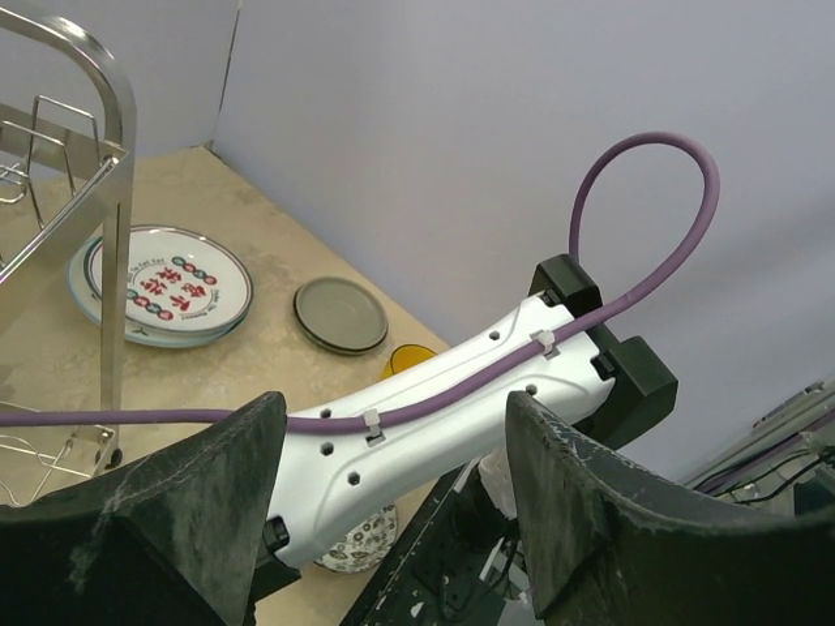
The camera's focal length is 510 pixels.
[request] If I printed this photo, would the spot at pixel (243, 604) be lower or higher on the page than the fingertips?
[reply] Lower
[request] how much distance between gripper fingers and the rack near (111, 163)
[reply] Approximately 23.8 centimeters
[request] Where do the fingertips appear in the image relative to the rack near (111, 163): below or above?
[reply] Below
